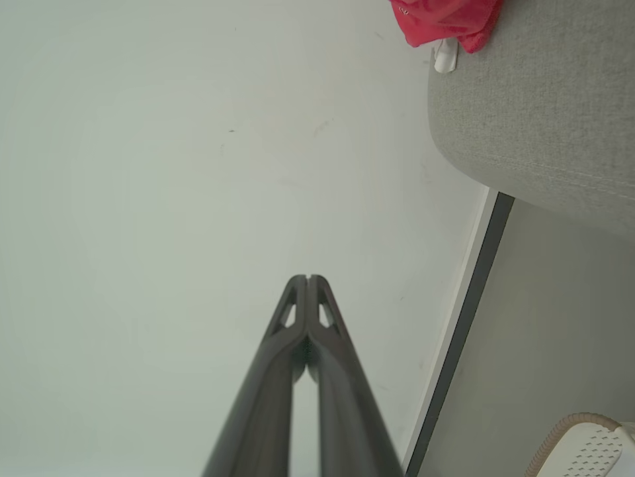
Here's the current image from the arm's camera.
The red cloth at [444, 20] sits 9 in from the camera.
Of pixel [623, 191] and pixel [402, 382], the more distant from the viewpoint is pixel [402, 382].
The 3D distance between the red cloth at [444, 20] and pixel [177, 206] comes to 22 in.
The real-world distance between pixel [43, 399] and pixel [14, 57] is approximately 31 in.
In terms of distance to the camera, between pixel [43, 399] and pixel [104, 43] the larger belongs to pixel [43, 399].
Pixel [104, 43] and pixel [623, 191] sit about 28 in from each other.
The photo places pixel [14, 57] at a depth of 21 in.
